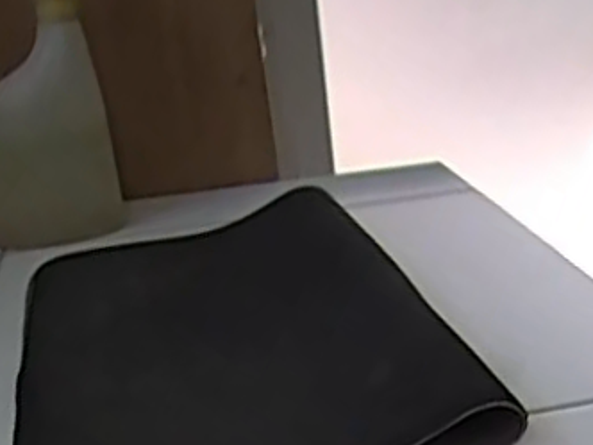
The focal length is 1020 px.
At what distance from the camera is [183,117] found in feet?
2.980

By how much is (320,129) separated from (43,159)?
85.0cm

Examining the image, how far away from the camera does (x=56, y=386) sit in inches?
21.57

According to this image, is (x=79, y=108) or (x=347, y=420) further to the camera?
(x=79, y=108)

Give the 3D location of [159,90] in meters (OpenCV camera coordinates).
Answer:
(-0.117, -0.113, 0.898)

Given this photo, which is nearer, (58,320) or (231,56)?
(58,320)

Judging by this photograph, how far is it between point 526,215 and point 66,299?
58.93 inches

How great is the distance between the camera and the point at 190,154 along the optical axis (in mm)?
927

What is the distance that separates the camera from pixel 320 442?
0.472 meters

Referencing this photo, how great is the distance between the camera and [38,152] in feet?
2.627

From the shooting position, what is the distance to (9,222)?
32.33 inches

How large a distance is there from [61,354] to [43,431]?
83 mm

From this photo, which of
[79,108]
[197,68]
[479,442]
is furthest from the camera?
[197,68]

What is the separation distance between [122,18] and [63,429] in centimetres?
44.9

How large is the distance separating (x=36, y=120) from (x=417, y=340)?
0.394m

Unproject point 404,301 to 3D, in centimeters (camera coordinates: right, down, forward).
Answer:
(6.2, 4.5, 58.2)

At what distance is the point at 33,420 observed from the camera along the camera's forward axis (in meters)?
0.516

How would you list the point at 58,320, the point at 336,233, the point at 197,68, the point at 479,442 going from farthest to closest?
the point at 197,68
the point at 336,233
the point at 58,320
the point at 479,442

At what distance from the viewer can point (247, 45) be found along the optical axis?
0.860 metres

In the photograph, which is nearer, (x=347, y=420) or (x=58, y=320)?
(x=347, y=420)

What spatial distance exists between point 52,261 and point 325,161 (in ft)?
3.008

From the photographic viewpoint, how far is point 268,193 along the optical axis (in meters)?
0.875

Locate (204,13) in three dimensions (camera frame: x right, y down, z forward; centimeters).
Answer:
(-7.4, -16.9, 84.6)
